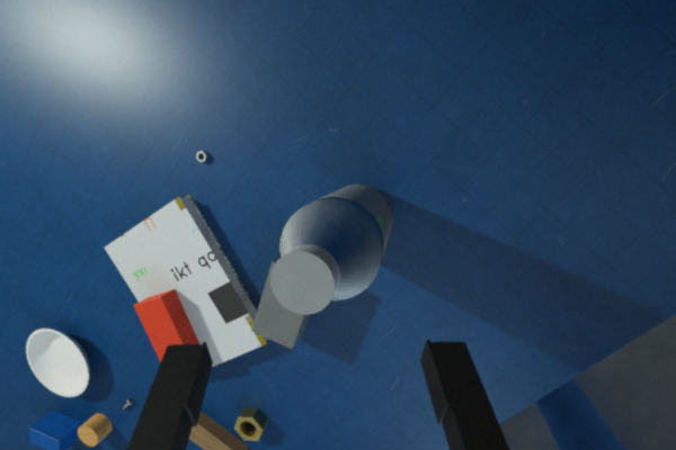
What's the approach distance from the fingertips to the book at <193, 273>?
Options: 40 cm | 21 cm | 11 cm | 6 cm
21 cm
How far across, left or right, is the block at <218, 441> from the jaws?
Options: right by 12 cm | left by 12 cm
left by 12 cm
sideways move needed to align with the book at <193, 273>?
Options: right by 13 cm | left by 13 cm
left by 13 cm
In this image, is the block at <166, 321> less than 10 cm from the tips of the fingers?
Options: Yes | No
No
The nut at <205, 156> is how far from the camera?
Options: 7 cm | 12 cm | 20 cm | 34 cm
34 cm
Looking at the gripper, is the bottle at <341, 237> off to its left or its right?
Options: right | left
right
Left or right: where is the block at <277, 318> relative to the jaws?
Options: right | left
left
